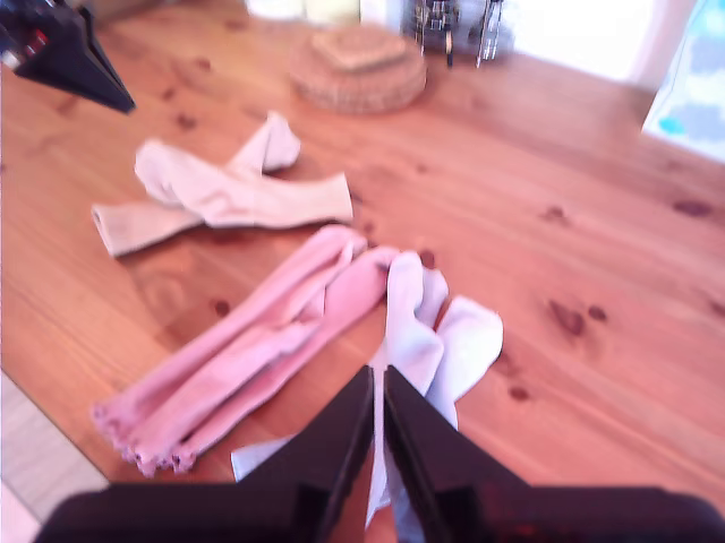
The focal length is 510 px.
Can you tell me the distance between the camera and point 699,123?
56.8 centimetres

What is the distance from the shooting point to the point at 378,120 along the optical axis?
0.627m

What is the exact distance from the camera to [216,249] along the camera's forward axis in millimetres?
474

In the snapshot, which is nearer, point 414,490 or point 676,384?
point 414,490

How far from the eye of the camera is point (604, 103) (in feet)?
2.161

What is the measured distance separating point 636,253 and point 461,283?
169 millimetres

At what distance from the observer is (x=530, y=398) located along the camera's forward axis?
14.75 inches

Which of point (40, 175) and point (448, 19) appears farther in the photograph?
point (448, 19)

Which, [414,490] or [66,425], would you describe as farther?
[66,425]

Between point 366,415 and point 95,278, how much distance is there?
16.52 inches

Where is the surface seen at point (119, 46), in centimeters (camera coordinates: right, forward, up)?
(-36.9, 75.7, 33.5)

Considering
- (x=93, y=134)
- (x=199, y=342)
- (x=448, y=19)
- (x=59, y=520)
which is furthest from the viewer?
(x=448, y=19)

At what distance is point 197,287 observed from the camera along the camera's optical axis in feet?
1.453

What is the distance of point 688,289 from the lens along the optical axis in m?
0.447

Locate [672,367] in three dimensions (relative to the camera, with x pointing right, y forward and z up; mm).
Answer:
(231, 394, -71)

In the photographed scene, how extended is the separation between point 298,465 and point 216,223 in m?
0.414

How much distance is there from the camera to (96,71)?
0.392 metres

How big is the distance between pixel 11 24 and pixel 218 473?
321 mm

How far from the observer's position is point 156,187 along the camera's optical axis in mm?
486

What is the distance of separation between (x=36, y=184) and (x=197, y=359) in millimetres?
319

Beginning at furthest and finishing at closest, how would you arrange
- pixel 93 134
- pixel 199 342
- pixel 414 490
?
pixel 93 134 > pixel 199 342 > pixel 414 490

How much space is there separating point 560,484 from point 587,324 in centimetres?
14.1

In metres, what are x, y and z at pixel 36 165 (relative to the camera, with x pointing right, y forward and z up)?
(-0.362, 0.559, 0.118)
